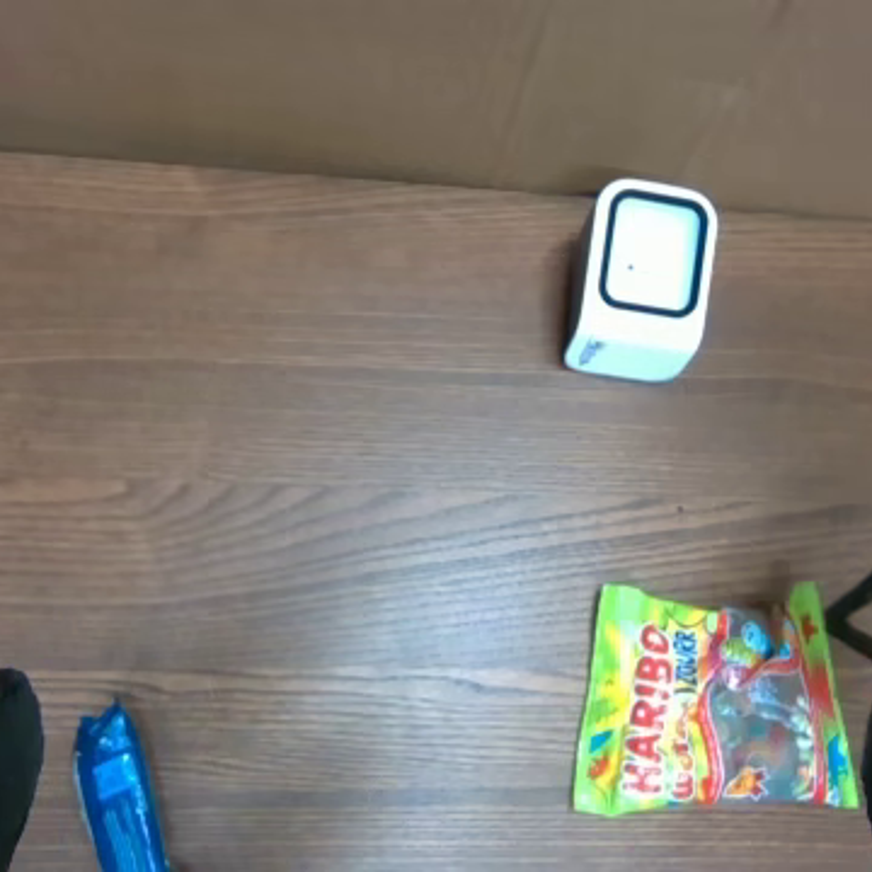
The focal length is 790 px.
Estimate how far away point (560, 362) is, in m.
0.600
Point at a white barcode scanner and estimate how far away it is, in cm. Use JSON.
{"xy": [652, 226], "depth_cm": 55.1}
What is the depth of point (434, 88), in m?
0.552
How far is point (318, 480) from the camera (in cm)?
54.3
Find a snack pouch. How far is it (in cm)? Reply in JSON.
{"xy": [713, 725], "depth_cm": 51.4}
